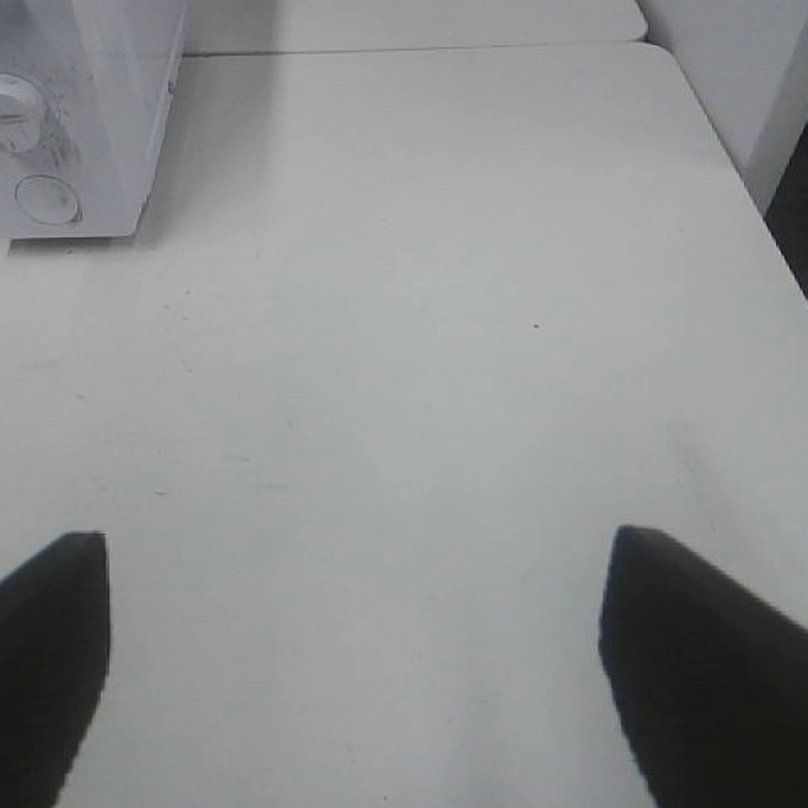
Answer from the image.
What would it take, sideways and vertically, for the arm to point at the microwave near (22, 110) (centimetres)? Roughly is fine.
16 centimetres left, then 4 centimetres up
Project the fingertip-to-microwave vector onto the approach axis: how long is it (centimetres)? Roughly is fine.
36 centimetres
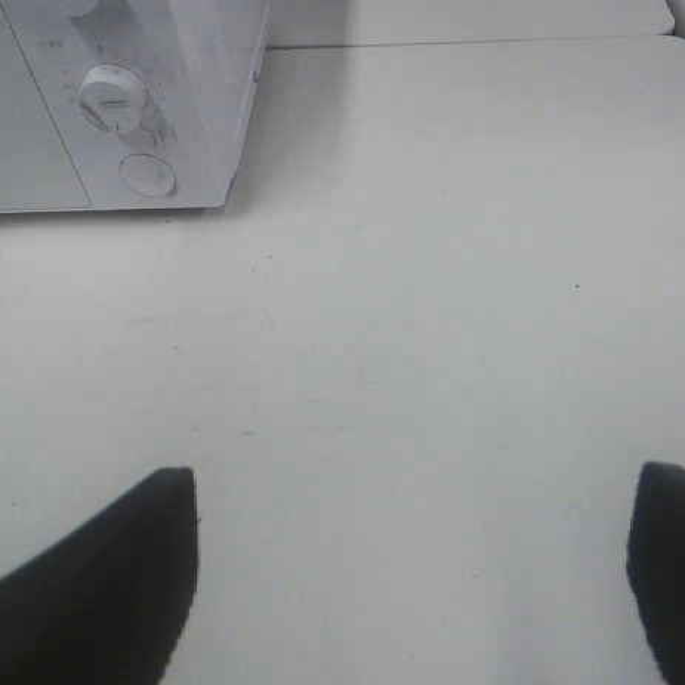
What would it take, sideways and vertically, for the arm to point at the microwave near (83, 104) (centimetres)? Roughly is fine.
19 centimetres left, then 4 centimetres up
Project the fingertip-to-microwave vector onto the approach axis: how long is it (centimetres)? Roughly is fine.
36 centimetres
